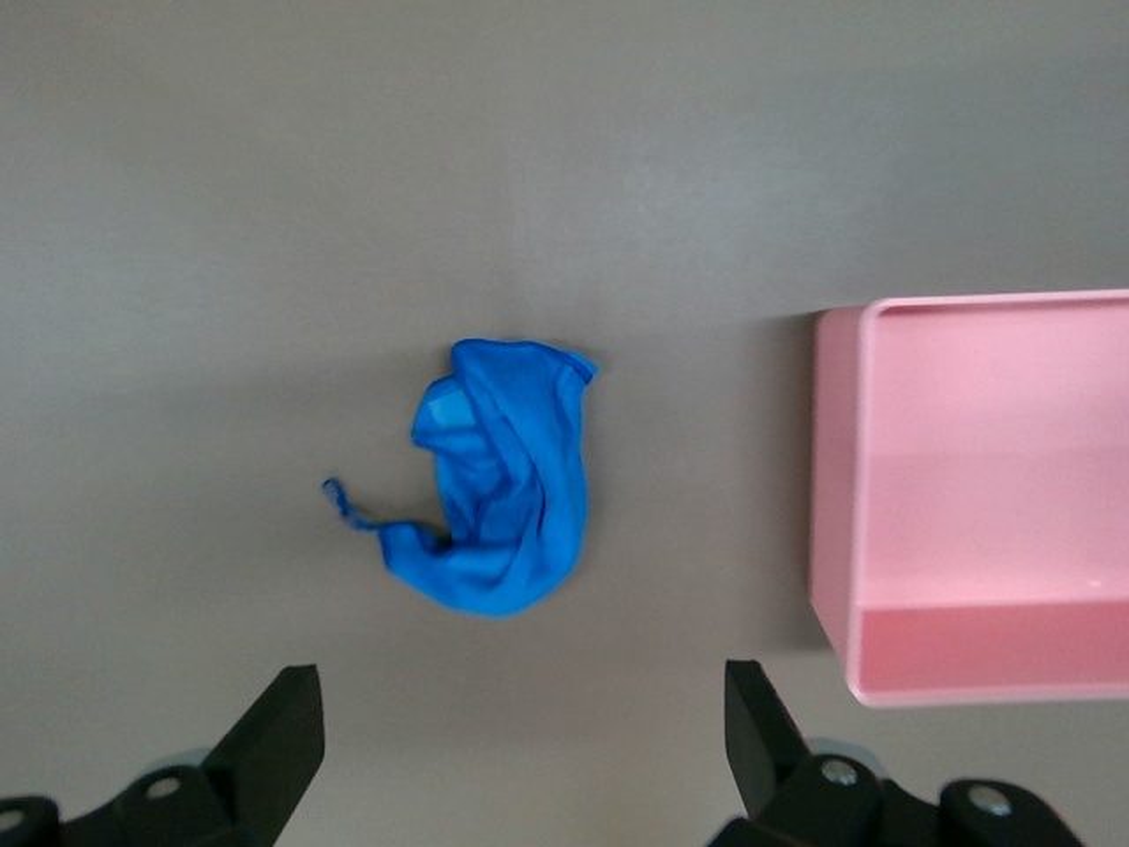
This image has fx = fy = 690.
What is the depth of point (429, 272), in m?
0.451
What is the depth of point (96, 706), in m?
0.522
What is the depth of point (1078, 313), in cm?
44.7
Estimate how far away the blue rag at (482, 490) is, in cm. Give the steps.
Real size ≈ 19.6 cm
Opposite edges: (400, 577), (597, 370)
Apparent size = sqrt((597 - 400)^2 + (577 - 370)^2) = 286 px
Distance = focal length * real size / apparent size = 690 * 19.6 / 286 = 47.3 cm
